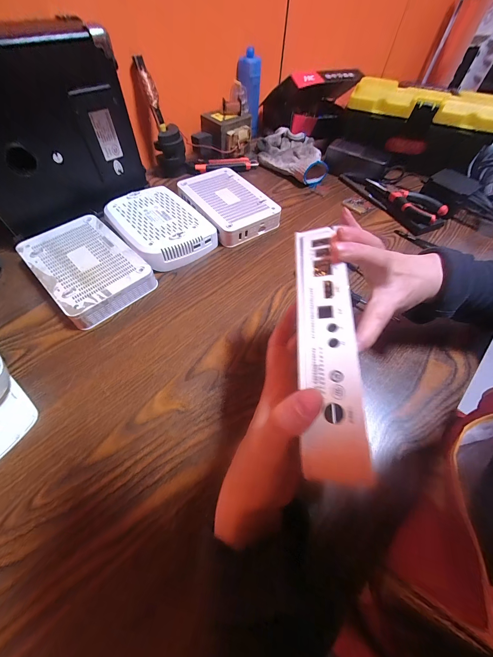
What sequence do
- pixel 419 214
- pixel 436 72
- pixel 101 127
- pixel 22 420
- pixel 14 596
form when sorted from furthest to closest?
pixel 436 72
pixel 419 214
pixel 101 127
pixel 22 420
pixel 14 596

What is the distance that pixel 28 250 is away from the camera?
1.134 feet

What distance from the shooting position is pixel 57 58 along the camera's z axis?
29.2 centimetres

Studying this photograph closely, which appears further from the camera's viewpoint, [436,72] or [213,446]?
[436,72]

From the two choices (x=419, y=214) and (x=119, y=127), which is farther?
(x=419, y=214)

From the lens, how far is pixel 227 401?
281 mm

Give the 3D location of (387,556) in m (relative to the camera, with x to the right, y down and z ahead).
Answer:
(0.113, 0.183, 0.200)

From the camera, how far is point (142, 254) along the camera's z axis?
352 millimetres

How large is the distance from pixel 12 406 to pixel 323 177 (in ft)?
2.081

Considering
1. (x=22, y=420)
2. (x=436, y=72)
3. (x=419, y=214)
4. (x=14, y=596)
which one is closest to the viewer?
(x=14, y=596)

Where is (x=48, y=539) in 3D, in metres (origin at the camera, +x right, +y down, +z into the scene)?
(-0.166, 0.177, 0.208)

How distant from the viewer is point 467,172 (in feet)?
1.718

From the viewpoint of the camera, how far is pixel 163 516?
0.220 meters

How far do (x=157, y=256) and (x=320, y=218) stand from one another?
1.027 ft

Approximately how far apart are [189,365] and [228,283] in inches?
5.59

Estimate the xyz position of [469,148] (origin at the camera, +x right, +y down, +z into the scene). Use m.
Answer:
(0.438, -0.353, 0.487)

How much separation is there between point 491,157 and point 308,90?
1.299 feet

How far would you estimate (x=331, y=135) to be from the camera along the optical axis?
0.601m

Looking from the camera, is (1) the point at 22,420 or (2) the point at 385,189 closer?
(1) the point at 22,420

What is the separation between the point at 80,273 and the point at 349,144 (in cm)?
56.0

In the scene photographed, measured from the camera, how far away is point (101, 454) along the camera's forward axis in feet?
0.802

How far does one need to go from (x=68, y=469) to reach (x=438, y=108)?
776 mm

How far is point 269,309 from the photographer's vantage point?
1.155 feet
